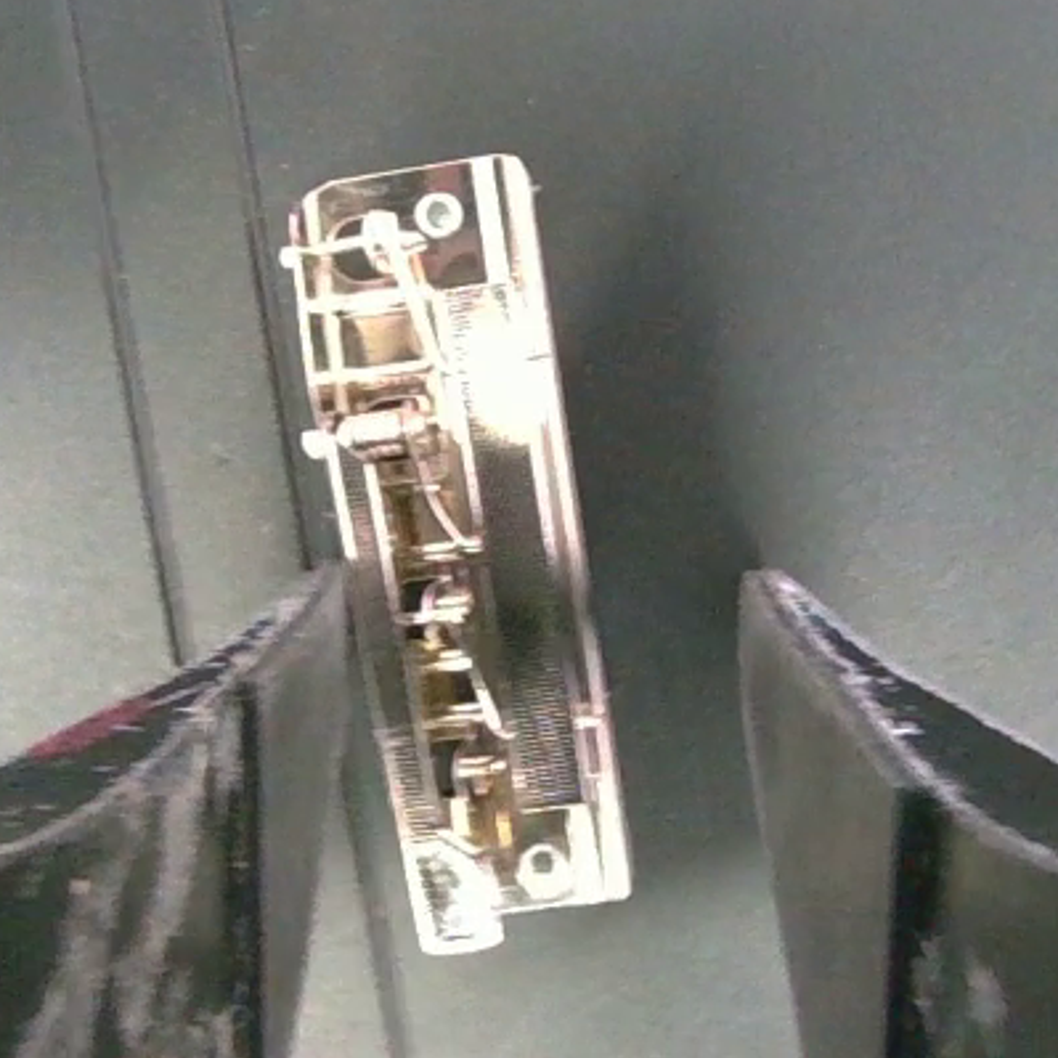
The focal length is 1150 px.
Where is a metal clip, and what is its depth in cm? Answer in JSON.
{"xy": [460, 558], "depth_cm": 14.6}
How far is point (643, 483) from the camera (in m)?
0.148
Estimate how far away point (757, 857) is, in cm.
15.2
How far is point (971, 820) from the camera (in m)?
0.071
